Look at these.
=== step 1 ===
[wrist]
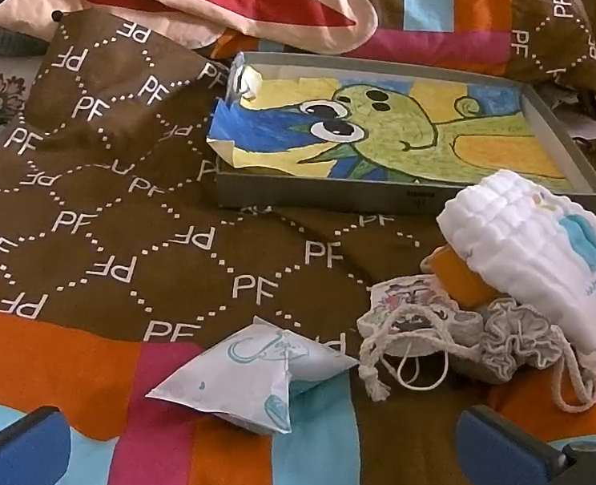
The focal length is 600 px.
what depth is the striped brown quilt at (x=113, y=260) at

16.6 in

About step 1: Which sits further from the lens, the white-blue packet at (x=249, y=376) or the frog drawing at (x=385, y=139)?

the frog drawing

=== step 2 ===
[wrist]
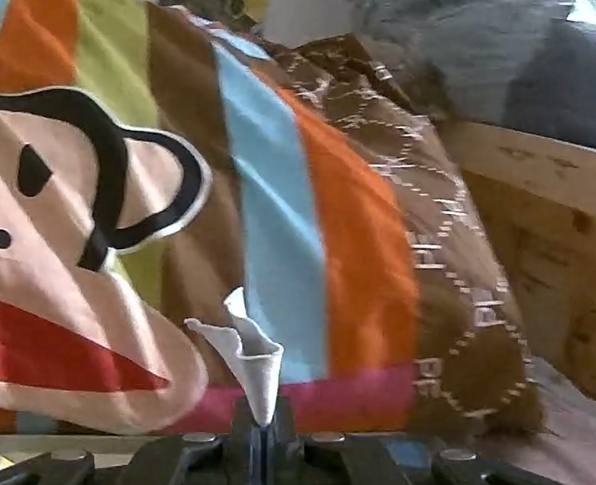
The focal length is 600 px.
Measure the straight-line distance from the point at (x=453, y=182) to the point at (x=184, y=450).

21.5 in

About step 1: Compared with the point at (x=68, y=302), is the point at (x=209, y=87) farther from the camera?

yes

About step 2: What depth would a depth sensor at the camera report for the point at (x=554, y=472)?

19.7 in

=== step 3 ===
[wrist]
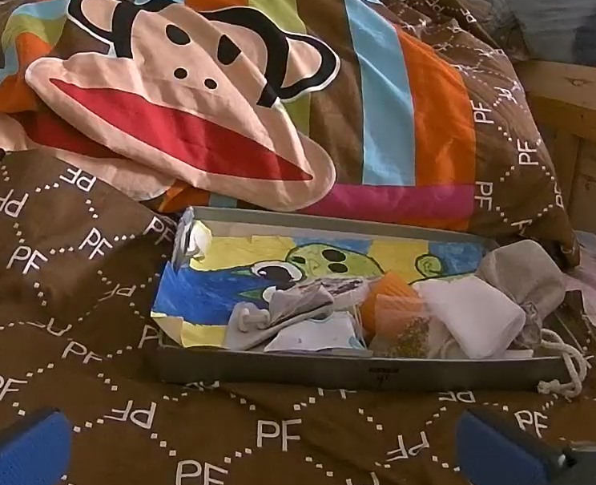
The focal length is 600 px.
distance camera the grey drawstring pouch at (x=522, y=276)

20.7 in

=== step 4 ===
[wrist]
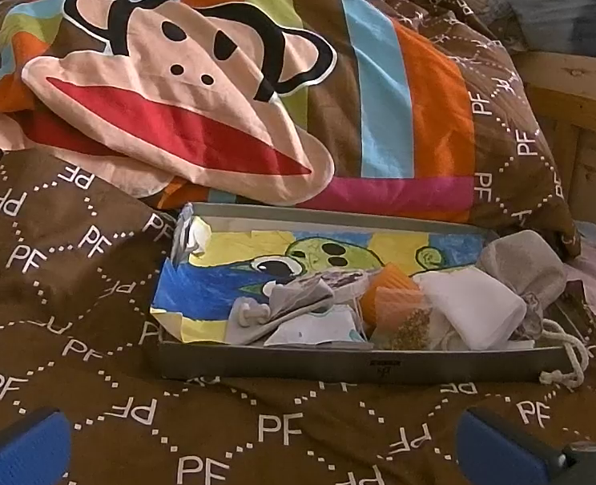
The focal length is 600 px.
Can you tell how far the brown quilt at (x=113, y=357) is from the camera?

17.7 in

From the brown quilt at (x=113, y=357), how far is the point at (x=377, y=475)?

8.8 in

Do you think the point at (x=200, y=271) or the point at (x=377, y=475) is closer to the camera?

the point at (x=377, y=475)

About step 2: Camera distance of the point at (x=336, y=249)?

18.7 in

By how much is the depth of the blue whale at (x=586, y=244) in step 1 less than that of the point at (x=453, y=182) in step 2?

10.0 in

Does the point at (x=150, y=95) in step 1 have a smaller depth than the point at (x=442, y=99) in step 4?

yes

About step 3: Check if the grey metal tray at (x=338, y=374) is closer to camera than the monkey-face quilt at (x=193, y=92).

yes

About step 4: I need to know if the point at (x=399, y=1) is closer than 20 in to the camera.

no

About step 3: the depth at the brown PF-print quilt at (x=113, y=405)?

15.4 in

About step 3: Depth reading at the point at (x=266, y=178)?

26.2 in

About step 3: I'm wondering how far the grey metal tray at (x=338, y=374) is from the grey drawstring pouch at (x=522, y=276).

8.1 in

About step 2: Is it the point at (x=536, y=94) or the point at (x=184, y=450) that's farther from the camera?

the point at (x=536, y=94)

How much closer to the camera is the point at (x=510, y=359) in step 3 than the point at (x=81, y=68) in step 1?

4.6 in

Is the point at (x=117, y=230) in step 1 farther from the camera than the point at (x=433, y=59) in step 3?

no

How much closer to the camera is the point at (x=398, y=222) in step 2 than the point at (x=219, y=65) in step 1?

7.3 in

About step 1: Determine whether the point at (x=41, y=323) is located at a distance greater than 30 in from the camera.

no

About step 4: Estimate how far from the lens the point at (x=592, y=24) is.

40.7 in

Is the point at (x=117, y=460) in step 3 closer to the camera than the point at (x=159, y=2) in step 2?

yes

